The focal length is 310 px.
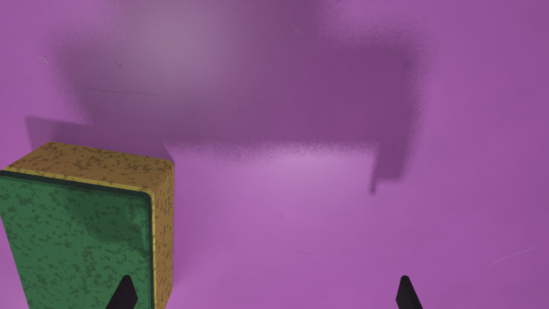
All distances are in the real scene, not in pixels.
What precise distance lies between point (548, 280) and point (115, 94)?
27.6 centimetres

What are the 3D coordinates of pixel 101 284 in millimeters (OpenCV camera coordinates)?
(-88, 66, 155)

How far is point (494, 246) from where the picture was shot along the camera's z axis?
182 mm

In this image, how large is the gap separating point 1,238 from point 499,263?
31.3cm

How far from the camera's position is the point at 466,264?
18.9 centimetres

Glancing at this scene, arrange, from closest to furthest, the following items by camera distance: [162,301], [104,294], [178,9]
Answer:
[178,9] → [104,294] → [162,301]

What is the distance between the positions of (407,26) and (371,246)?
124mm

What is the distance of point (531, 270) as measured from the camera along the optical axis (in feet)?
0.621

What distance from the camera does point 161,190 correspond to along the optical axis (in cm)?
14.9

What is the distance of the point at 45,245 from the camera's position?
145mm

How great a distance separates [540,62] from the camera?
135mm

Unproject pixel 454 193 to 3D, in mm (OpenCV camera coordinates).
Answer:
(98, 21, 167)

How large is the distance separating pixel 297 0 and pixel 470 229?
6.21 inches

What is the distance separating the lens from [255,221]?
0.593 feet

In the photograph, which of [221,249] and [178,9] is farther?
[221,249]

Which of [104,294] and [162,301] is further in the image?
[162,301]

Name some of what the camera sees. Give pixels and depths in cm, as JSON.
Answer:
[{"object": "sponge", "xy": [89, 225], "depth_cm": 13.8}]

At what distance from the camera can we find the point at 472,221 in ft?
0.573
